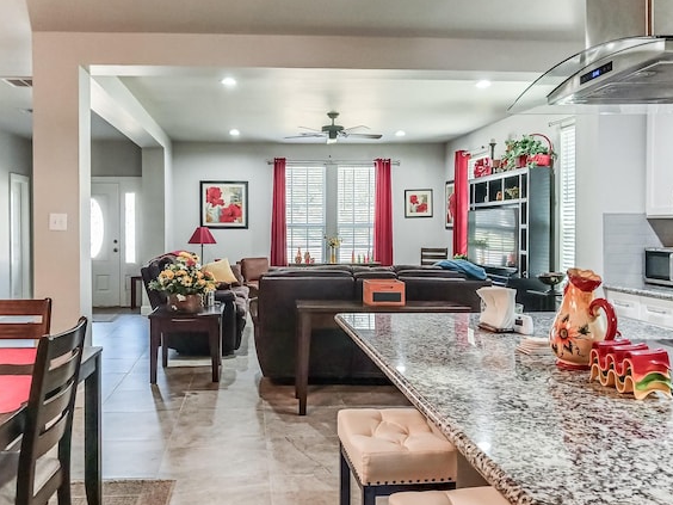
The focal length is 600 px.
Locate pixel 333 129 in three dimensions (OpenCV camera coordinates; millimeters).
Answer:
(-38, -1504, 7369)

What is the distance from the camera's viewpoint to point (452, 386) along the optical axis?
1.44m

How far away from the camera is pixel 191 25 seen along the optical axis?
400 centimetres

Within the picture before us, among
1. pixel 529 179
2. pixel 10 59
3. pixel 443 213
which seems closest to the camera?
pixel 10 59

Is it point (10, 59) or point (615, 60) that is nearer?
point (615, 60)

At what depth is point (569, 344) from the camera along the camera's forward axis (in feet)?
5.38

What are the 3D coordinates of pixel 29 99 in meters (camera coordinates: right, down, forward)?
(-3.42, -1.70, 6.63)

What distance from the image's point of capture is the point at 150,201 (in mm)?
8897

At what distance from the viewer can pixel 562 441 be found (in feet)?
3.54

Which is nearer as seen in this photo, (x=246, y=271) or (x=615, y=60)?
(x=615, y=60)

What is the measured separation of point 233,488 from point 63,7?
3.03m

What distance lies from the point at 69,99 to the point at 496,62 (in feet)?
9.82

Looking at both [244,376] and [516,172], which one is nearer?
[244,376]

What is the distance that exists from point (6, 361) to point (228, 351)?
3659 mm

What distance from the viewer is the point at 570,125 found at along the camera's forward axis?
6.31 meters

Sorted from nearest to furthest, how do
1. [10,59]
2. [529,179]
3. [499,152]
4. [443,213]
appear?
1. [10,59]
2. [529,179]
3. [499,152]
4. [443,213]

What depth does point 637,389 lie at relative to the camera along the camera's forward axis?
1.37 metres

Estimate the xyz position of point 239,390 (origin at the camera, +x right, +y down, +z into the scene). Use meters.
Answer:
(-0.75, 1.06, 4.58)

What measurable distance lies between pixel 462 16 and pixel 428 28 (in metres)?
0.27

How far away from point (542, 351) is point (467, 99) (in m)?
5.39

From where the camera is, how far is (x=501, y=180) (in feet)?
23.1

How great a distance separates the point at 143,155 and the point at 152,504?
7095 mm

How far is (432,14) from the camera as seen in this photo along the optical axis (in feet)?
12.8
